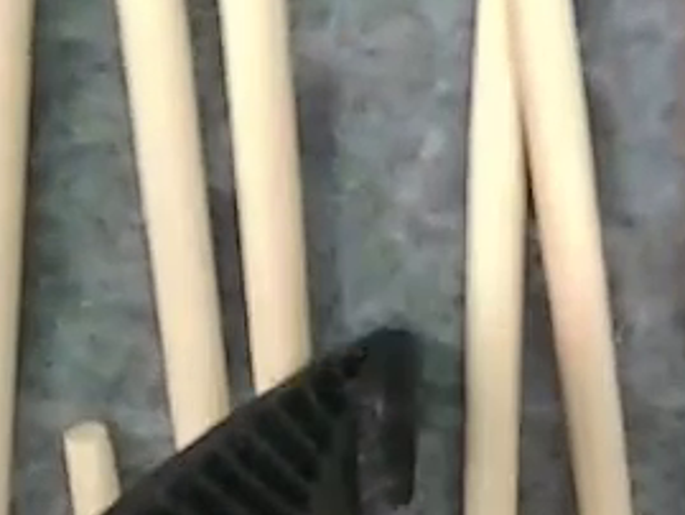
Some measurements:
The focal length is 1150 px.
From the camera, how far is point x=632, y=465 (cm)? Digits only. 12.2
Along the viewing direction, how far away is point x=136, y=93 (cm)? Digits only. 10.8
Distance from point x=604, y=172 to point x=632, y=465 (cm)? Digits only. 3.4
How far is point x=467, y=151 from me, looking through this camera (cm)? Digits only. 11.0
